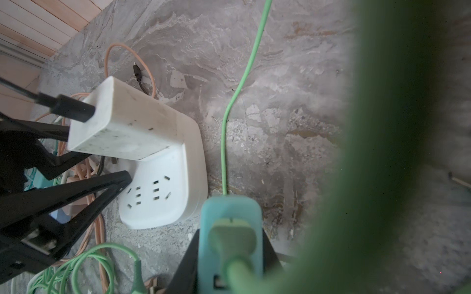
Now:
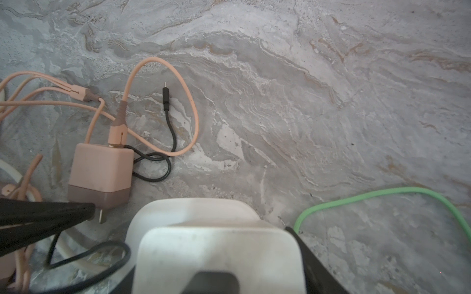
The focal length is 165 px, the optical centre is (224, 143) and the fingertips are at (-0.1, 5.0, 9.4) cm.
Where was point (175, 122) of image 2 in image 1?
[146, 85]
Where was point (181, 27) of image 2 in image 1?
[141, 17]
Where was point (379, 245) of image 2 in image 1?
[288, 103]
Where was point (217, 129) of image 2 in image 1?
[169, 76]
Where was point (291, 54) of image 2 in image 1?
out of view
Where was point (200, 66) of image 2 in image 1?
[155, 37]
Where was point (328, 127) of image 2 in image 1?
[243, 27]
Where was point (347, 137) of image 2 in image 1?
[258, 26]
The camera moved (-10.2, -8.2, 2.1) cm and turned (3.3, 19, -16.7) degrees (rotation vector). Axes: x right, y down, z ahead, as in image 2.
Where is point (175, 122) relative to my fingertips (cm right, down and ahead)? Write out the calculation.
In image 1: (146, 85)
Lens distortion: small
Corrected for the turn = (146, 85) rotated by (-3.3, -19, 16.7) degrees = (93, 51)
Shift in x = 93 − 175 = -82 px
Pixels from centre = 93 − 224 = -131 px
Depth = (focal length × move right − pixels from centre × move ahead) / shift = (165 × (-10.2) − (-131) × 2.1) / (-82) = (-1683 − (-275.1)) / (-82) = -1407.9 / (-82) = 17.2 cm
Right of the camera = (x − centre x) × depth / focal length = (175 − 224) × 17.2 / 165 = -5.1 cm
Down from the camera = (y − centre y) × depth / focal length = (122 − 143) × 17.2 / 165 = -2.2 cm
Offset = (right, down, depth) − fingertips = (-5.1, -2.2, 17.2) − (-0.1, 5.0, 9.4) = (-5.0, -7.2, 7.8) cm
Is that point where the fingertips would close? no
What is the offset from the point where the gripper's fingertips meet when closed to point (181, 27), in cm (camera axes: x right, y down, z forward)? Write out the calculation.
In image 1: (141, 17)
Lens distortion: small
Corrected for the turn = (141, 17) rotated by (-3.3, -19, 16.7) degrees = (114, -23)
Shift in x = 114 − 181 = -67 px
Pixels from centre = 114 − 224 = -110 px
Depth = (focal length × move right − pixels from centre × move ahead) / shift = (165 × (-10.2) − (-110) × 2.1) / (-67) = (-1683 − (-231)) / (-67) = -1452 / (-67) = 21.7 cm
Right of the camera ≈ -5.6 cm
Down from the camera ≈ -14.4 cm
Offset = (right, down, depth) − fingertips = (-5.6, -14.4, 21.7) − (-0.1, 5.0, 9.4) = (-5.5, -19.4, 12.3) cm
Is that point where the fingertips would close? no
